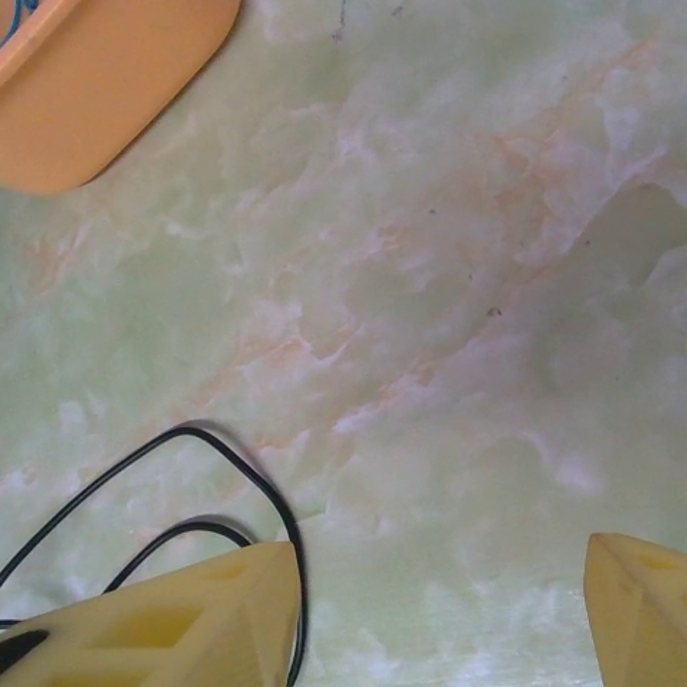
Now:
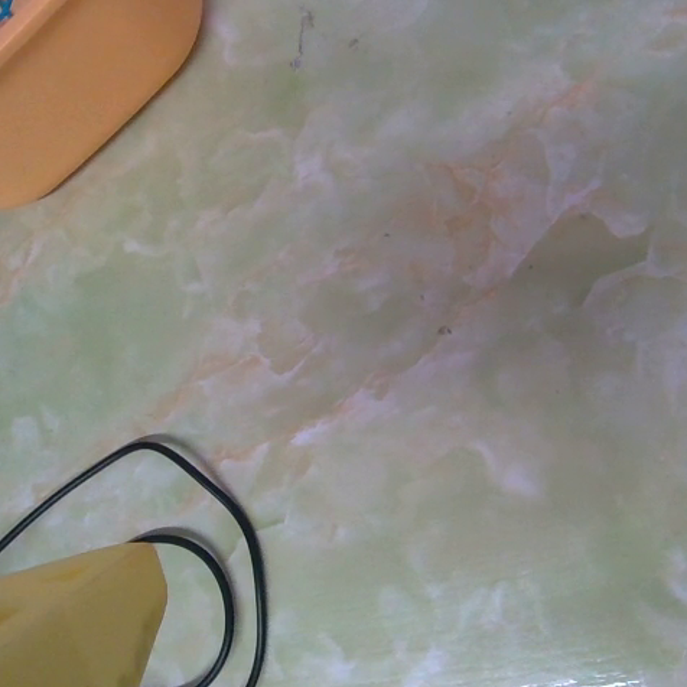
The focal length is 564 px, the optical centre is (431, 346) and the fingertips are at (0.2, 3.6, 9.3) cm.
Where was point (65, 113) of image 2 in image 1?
[107, 94]
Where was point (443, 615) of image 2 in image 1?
[492, 615]
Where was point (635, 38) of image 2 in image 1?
out of view
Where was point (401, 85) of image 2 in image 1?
[448, 53]
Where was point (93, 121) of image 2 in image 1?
[134, 103]
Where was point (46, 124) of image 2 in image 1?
[89, 106]
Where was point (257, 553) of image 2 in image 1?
[298, 544]
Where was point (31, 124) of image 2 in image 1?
[73, 106]
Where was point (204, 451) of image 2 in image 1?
[245, 438]
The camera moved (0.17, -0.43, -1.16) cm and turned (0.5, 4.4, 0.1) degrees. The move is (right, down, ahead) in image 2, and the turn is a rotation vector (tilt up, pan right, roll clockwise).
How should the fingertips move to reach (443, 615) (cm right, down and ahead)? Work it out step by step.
Same point in image 1: (492, 615)
Lens distortion: small
With the camera's turn undone = (492, 615) rotated by (-0.5, -4.4, -0.1) degrees = (449, 620)
Shift in x = 449 − 443 = 6 px, too small to triangulate
Depth ≈ 18.6 cm
Right of the camera = (x − centre x) × depth ÷ focal length = (443 − 431) × 18.6 ÷ 564 = 0.4 cm
Down from the camera = (y − centre y) × depth ÷ focal length = (615 − 346) × 18.6 ÷ 564 = 8.9 cm
Offset = (right, down, depth) − fingertips = (0.4, 8.9, 18.6) − (0.2, 3.6, 9.3) = (0.2, 5.3, 9.3) cm
Between the fingers? no
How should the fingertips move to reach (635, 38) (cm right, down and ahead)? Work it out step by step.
Same point in image 1: out of view, so can't triangulate
Depth ≈ 19.8 cm
Right of the camera ≈ 7.3 cm
Down from the camera ≈ -10.9 cm
Offset = (right, down, depth) − fingertips = (7.3, -10.9, 19.8) − (0.2, 3.6, 9.3) = (7.1, -14.5, 10.5) cm
Between the fingers? no
